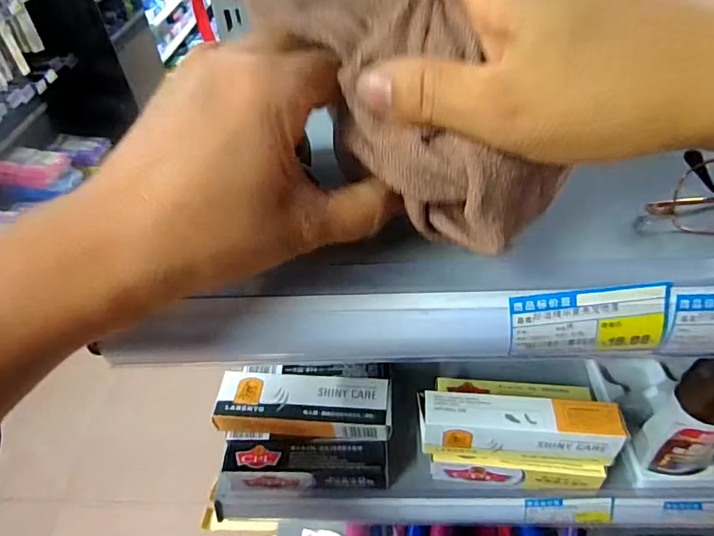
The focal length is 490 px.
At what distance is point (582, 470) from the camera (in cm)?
37.0

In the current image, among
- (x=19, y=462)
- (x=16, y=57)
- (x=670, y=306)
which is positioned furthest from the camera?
(x=16, y=57)

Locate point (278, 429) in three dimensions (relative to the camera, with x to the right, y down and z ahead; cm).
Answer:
(-6.4, 13.1, 39.7)

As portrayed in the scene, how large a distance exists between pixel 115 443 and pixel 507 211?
92.09 inches

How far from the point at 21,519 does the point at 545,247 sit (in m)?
2.00

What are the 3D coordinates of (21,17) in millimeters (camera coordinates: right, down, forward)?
(-1463, -1092, 2131)

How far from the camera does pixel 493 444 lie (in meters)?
0.36

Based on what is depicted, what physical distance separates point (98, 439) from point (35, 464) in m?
0.25

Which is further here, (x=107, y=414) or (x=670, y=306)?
(x=107, y=414)

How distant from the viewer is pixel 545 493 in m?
0.39

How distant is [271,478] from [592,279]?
300 mm

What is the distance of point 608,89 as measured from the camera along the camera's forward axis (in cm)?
13.6

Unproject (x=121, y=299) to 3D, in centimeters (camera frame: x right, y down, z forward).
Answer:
(-7.6, 1.0, 15.8)

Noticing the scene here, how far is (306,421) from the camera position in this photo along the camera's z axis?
39.0cm

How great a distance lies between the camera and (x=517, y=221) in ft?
0.64

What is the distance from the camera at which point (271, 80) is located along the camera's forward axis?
6.39 inches

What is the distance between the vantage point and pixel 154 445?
2235 millimetres

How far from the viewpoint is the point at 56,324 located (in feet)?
0.49

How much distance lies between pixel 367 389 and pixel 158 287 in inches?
10.38

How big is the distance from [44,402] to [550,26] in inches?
85.39

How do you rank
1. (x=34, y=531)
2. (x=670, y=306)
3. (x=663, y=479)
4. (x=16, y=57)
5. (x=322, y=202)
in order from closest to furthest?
(x=322, y=202) < (x=670, y=306) < (x=663, y=479) < (x=34, y=531) < (x=16, y=57)

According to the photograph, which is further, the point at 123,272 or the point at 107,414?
the point at 107,414

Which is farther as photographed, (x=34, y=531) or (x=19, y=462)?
(x=19, y=462)
